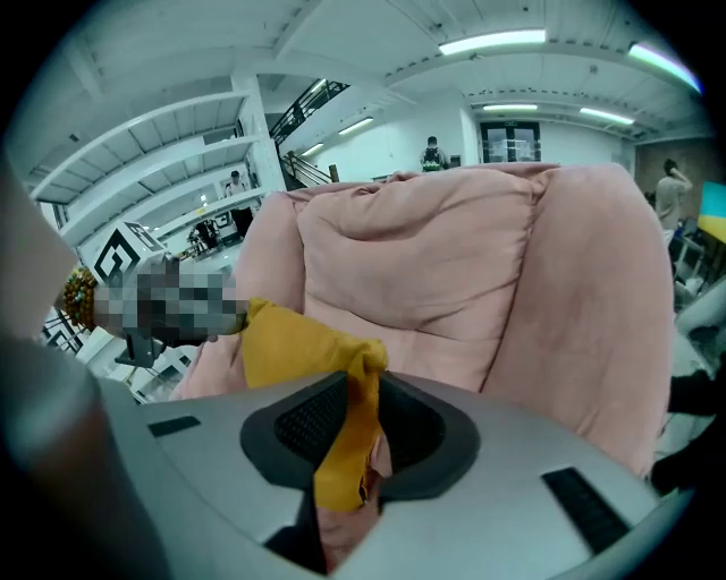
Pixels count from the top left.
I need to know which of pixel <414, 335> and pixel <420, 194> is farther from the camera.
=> Pixel <414, 335>
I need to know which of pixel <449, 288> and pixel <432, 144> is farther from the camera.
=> Pixel <432, 144>
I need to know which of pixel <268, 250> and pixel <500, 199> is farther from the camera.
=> Pixel <268, 250>
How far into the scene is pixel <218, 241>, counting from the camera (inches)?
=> Around 193.4 inches
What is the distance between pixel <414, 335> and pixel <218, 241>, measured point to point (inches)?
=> Around 282.1 inches
